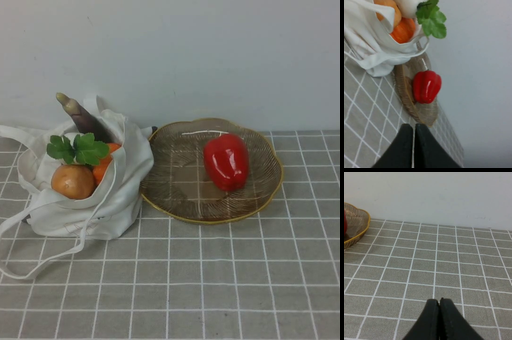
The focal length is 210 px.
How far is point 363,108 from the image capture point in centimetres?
33.8

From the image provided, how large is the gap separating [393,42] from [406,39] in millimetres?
59

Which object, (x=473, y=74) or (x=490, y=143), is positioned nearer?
(x=473, y=74)

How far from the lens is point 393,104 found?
1.449ft

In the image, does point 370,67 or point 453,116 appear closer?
point 370,67

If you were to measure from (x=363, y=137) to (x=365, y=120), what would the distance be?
0.094 ft

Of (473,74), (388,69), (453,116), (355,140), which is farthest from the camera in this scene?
(453,116)

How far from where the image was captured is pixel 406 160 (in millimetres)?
77

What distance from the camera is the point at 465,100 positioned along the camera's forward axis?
30.14 inches

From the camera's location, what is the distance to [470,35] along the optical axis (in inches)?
23.83

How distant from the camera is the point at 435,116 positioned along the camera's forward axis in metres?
0.599

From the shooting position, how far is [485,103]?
76.2cm

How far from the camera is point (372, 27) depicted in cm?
31.6

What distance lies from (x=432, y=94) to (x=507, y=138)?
460mm

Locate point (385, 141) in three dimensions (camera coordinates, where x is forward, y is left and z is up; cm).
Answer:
(38.1, 7.8, -10.5)

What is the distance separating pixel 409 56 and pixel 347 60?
11.9 centimetres

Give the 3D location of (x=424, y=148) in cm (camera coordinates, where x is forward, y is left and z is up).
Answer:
(8.6, 0.2, -2.7)

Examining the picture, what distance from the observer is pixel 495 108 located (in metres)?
0.773

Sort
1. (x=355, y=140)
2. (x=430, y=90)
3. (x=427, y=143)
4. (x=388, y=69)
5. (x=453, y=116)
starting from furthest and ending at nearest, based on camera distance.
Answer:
(x=453, y=116) → (x=430, y=90) → (x=388, y=69) → (x=355, y=140) → (x=427, y=143)

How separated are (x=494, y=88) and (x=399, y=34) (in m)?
0.440

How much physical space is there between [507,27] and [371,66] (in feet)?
1.348

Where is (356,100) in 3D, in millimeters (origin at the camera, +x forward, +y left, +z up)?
(324, 112, -26)

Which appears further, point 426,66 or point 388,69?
point 426,66
